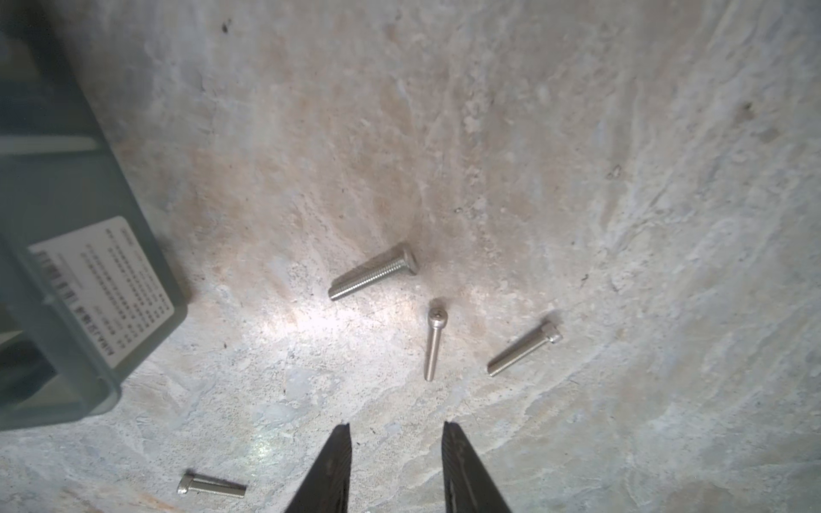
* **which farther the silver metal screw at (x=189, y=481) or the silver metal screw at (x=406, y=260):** silver metal screw at (x=189, y=481)
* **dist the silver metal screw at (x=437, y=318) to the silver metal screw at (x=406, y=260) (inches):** 1.1
